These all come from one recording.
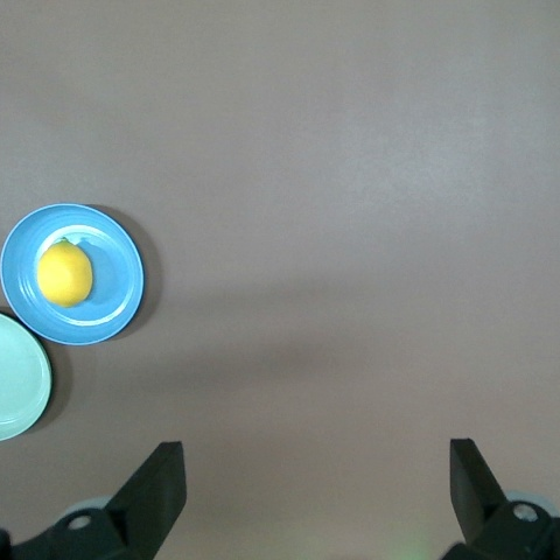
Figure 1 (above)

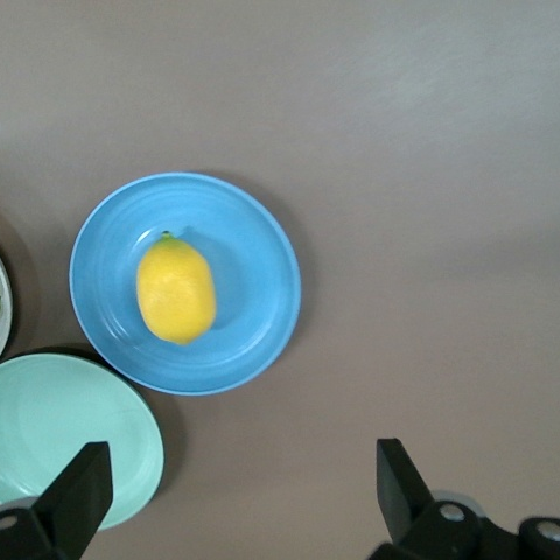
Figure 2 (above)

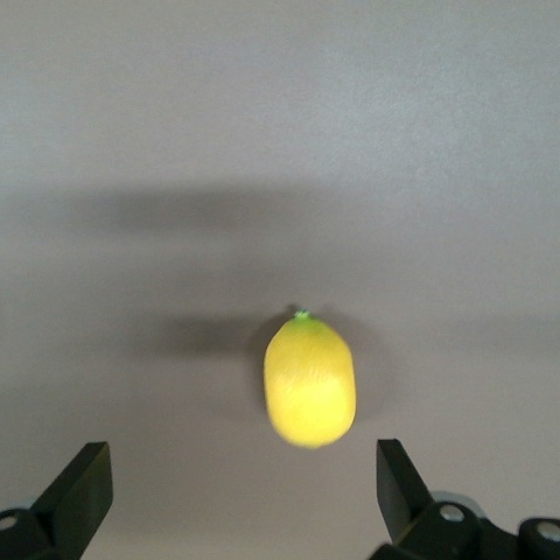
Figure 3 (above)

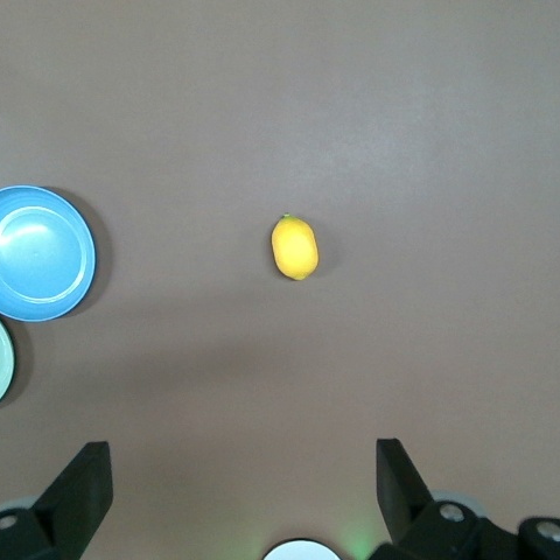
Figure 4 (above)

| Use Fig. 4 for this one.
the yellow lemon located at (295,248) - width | 2.3 inches |
